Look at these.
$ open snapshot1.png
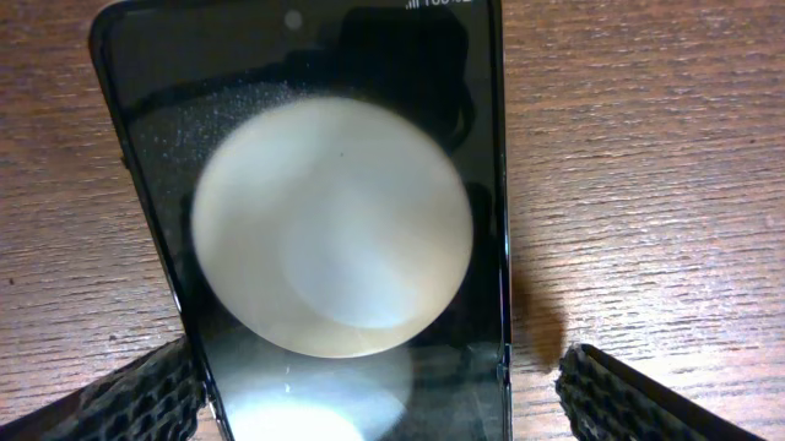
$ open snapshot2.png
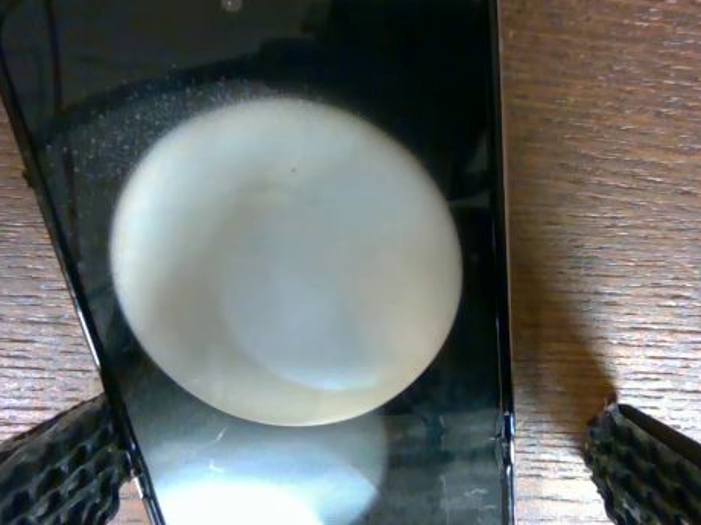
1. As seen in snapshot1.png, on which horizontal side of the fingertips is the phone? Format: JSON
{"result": "left"}
